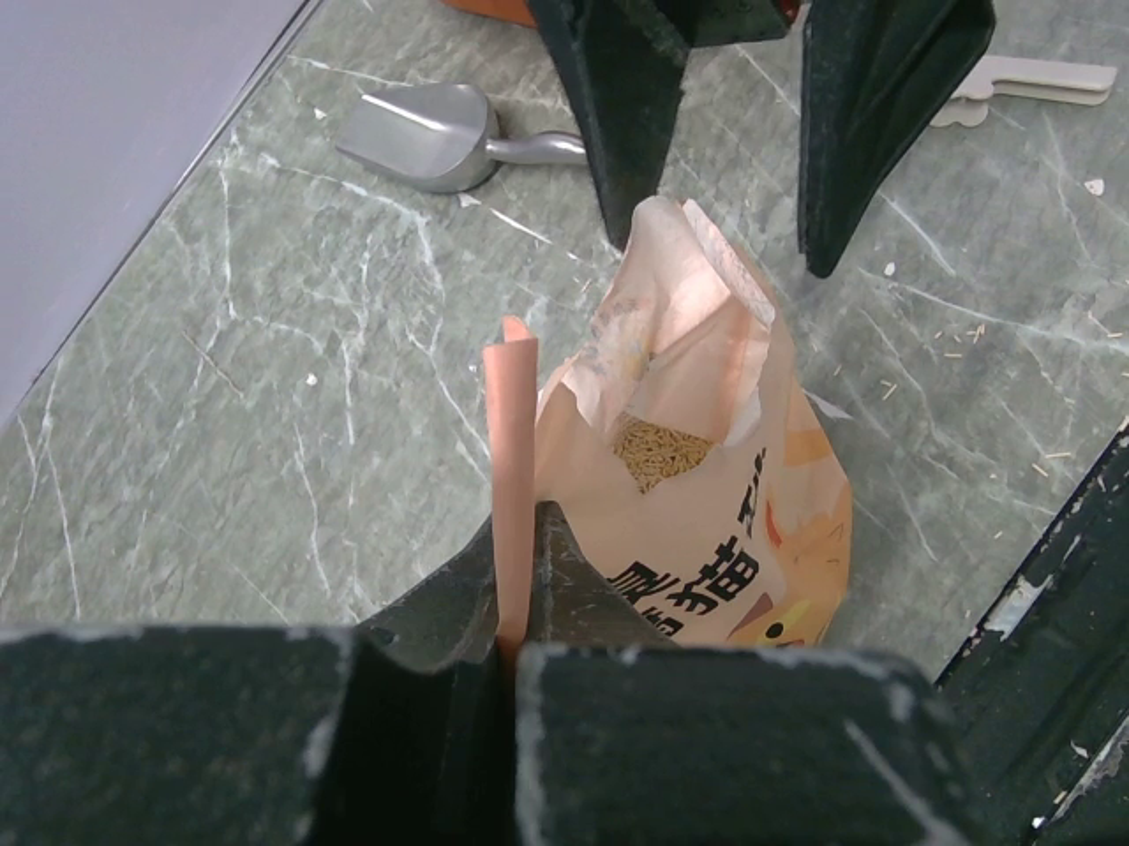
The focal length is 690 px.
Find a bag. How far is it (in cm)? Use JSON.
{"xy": [683, 457], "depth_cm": 19.5}
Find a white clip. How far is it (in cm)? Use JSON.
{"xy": [997, 74], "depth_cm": 38.4}
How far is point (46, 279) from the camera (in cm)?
62.5
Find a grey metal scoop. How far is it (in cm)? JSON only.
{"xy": [429, 136], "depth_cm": 50.0}
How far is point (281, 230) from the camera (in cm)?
57.7
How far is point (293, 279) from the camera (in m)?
0.555
